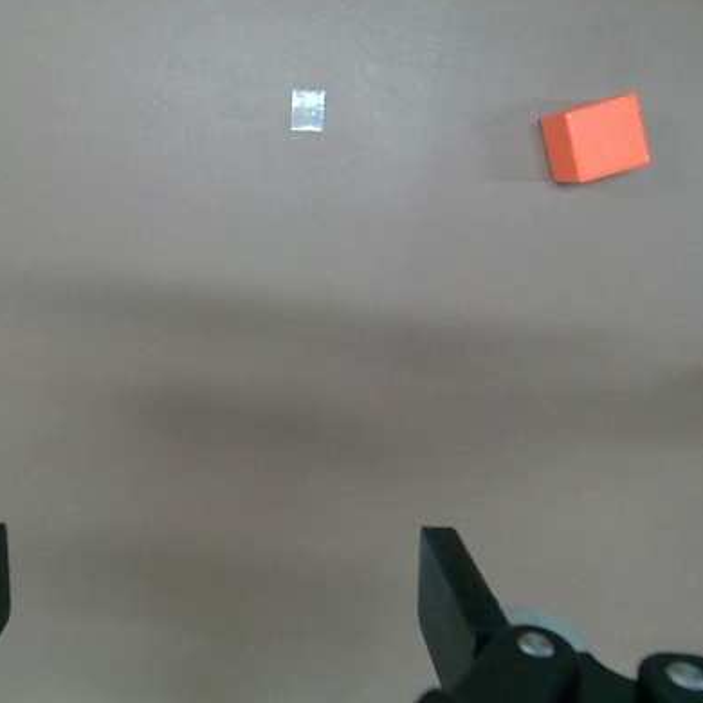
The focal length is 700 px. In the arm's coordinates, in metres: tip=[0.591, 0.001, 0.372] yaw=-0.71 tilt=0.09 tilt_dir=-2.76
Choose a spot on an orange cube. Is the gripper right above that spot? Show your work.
Orange cube: at (597, 139)
Spot straight below the gripper: (267, 275)
Offset right in the image ≈ 0.227 m
Offset up in the image ≈ 0.098 m
Image right, in the arm's axes = (cos(yaw), sin(yaw)) = (cos(-0.71), sin(-0.71)) = (0.758, -0.652)
Image up, in the arm's axes = (-sin(yaw), cos(yaw)) = (0.652, 0.758)
Move = offset right × image right + offset up × image up = 0.227 × (0.758, -0.652) + 0.098 × (0.652, 0.758) = (0.236, -0.074) m
Goal = tip + move = (0.591, 0.001) + (0.236, -0.074) = (0.827, -0.073) m
Distance to move = √(0.236² + (-0.074)²) = 0.247 m
Lined up (within 0.02 m)? 0.247 ≥ 0.02, so no
